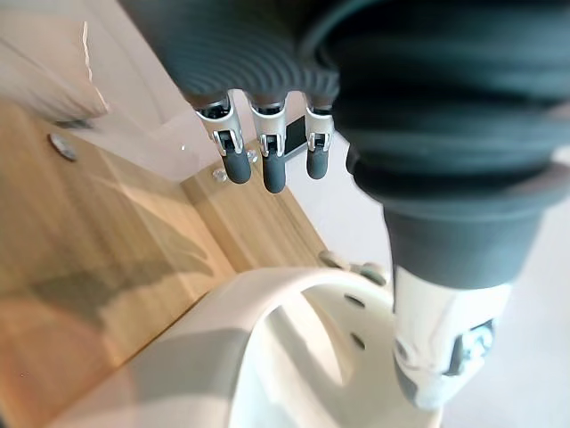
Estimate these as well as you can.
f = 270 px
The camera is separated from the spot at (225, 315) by 0.064 m.
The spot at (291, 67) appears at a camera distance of 0.061 m.
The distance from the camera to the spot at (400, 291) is 0.077 m.
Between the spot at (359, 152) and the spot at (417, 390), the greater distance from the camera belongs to the spot at (417, 390).
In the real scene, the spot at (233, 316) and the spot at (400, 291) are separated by 0.048 m, point to point.
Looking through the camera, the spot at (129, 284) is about 0.080 m away.
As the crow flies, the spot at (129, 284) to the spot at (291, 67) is 0.075 m.
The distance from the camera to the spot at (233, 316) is 0.062 m.
